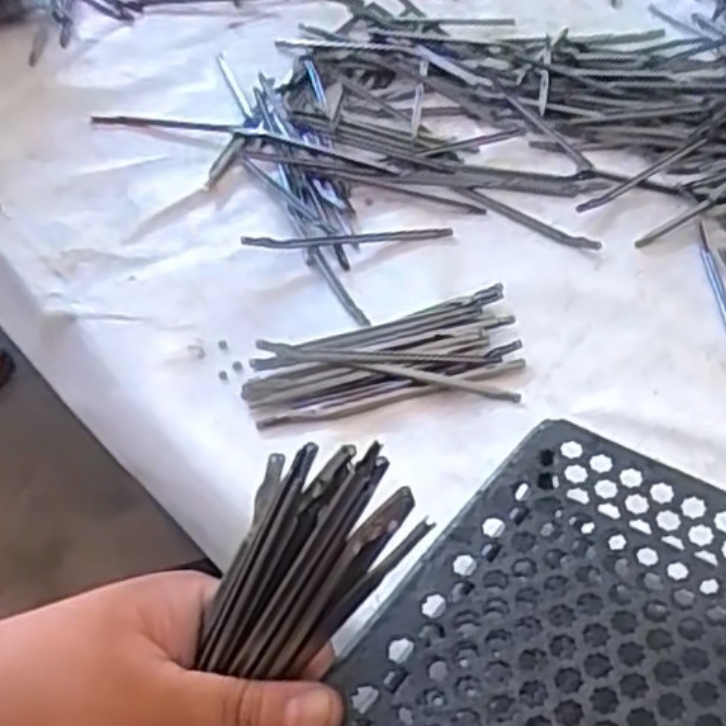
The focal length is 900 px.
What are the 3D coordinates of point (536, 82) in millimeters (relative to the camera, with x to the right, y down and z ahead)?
(127, -200, 657)

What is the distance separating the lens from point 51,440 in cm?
114.3

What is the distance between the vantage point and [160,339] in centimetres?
50.8

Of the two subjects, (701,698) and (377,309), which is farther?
(377,309)

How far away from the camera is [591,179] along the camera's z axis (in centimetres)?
56.9

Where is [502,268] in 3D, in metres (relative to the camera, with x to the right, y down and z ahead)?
(0.082, -0.054, 0.529)

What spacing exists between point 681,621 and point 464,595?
0.07m

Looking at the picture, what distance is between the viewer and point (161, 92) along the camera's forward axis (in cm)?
68.0

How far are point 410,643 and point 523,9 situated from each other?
634mm

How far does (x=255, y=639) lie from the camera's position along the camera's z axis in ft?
0.86

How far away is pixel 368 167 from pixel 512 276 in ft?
0.43

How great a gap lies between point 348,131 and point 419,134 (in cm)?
4.7

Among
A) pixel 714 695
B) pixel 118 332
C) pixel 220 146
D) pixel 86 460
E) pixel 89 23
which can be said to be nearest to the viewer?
pixel 714 695

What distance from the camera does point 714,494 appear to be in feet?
0.97

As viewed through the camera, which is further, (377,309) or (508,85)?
(508,85)

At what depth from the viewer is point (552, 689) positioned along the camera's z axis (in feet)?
0.83

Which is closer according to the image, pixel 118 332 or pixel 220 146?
pixel 118 332

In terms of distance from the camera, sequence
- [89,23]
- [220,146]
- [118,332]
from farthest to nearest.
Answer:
[89,23], [220,146], [118,332]

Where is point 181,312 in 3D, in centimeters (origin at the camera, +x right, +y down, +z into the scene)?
(-9.7, -2.6, 52.1)

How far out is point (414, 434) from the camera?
0.44 metres

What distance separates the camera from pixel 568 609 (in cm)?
27.2

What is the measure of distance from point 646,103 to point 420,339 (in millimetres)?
271

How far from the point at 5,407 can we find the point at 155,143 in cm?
63.8
